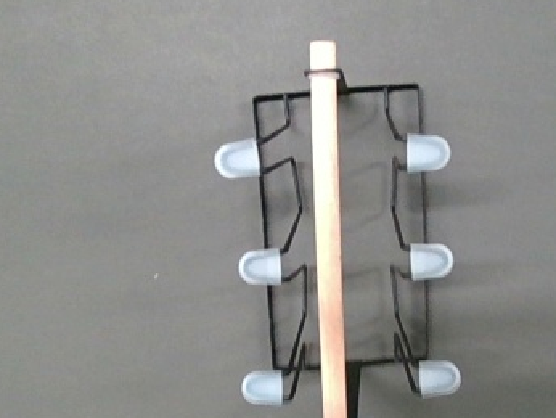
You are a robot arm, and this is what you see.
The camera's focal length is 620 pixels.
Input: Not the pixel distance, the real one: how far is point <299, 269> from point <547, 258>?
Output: approximately 20.4 centimeters
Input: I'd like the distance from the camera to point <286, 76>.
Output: approximately 50.6 centimeters
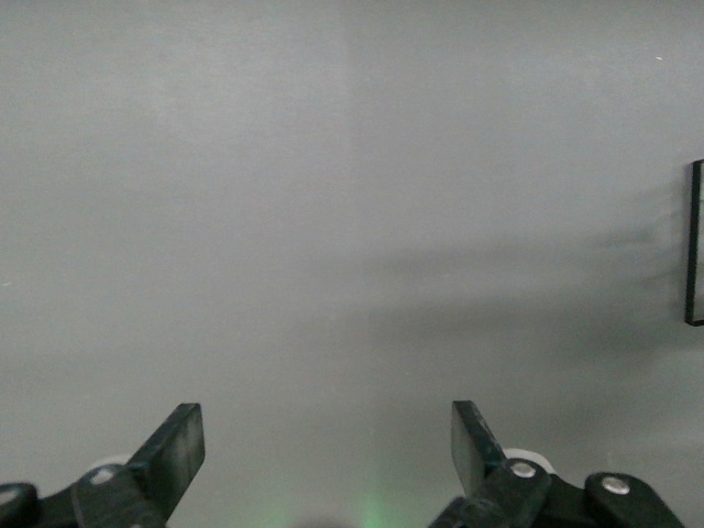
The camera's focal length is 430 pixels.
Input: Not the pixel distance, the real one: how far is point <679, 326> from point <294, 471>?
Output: approximately 58.2 centimeters
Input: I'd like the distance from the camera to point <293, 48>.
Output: approximately 47.1 centimeters
